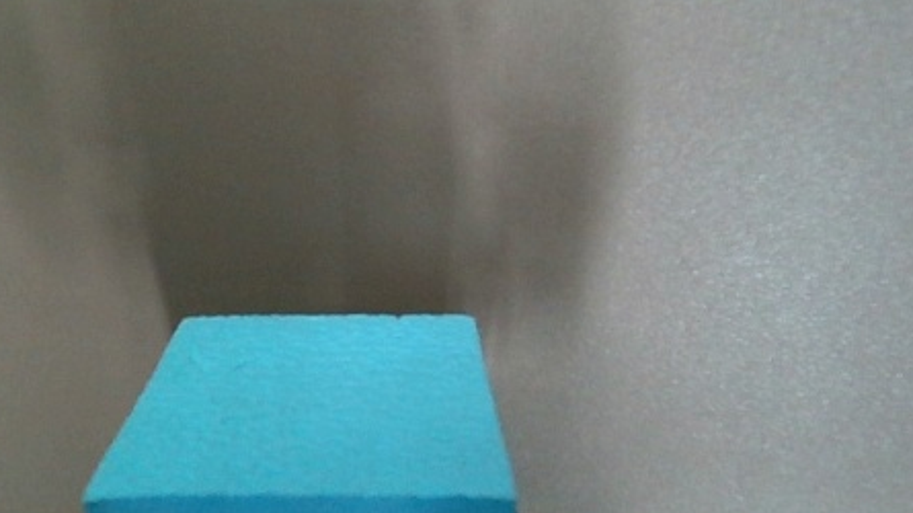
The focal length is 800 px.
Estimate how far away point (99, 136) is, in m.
0.179
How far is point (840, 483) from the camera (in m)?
0.167
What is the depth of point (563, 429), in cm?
17.7
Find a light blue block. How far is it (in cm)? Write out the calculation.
Pixel: (300, 493)
Endpoints: (87, 507), (513, 507)
Span in the image = 513 - 87 = 426 px
True span ≈ 5.7 cm
Distance from the camera = focal length · true span / span in the image = 800 · 5.7 / 426 = 10.7 cm
